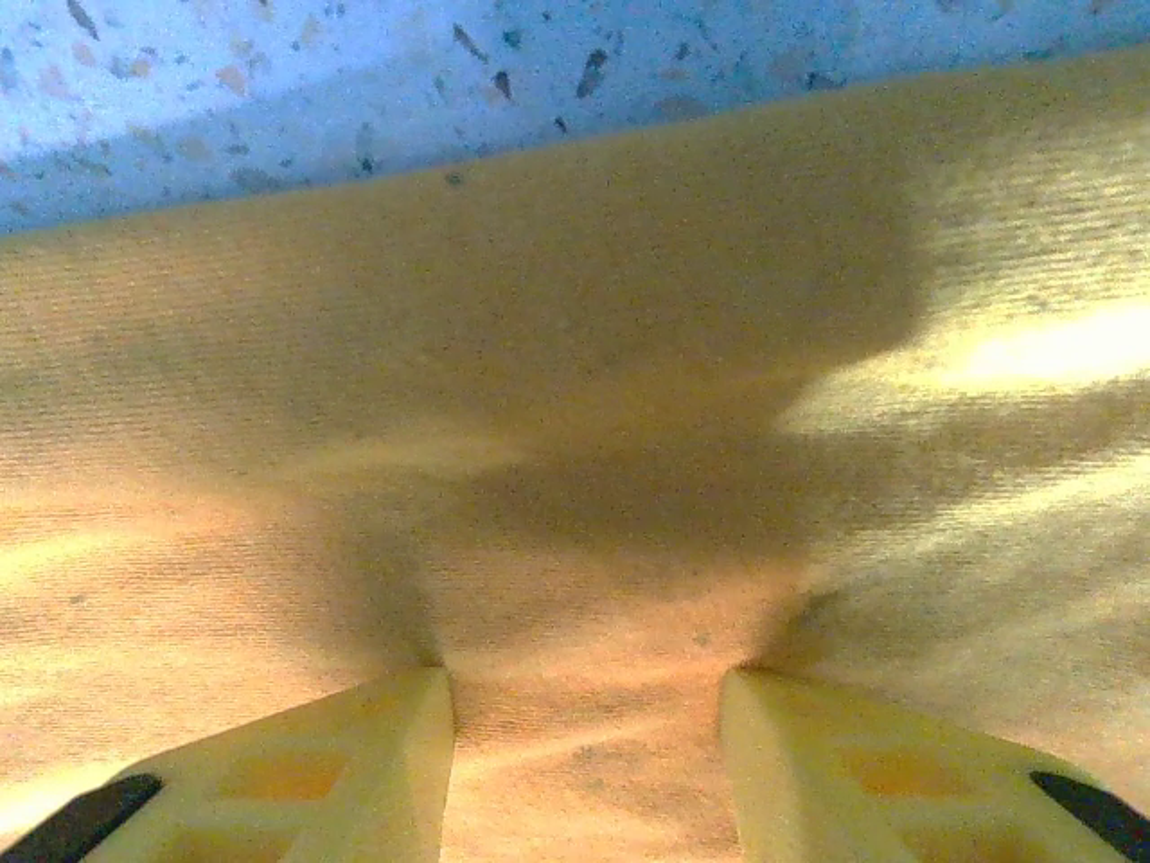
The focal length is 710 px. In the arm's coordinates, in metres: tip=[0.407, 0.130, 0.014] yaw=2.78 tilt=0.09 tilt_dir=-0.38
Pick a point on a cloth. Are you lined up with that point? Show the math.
Cloth: at (588, 427)
Going straight down, the gripper lands at: (588, 695)
Offset right in the image ≈ 0.001 m
Offset up in the image ≈ 0.041 m
Image right, in the arm's axes = (cos(yaw), sin(yaw)) = (cos(2.78), sin(2.78)) = (-0.935, 0.354)
Image up, in the arm's axes = (-sin(yaw), cos(yaw)) = (-0.354, -0.935)
Move = offset right × image right + offset up × image up = 0.001 × (-0.935, 0.354) + 0.041 × (-0.354, -0.935) = (-0.015, -0.038) m
New position = tip + move = (0.407, 0.130) + (-0.015, -0.038) = (0.392, 0.092) m
Distance to move = √((-0.015)² + (-0.038)²) = 0.041 m
Lined up (within 0.02 m)? 0.041 ≥ 0.02, so no
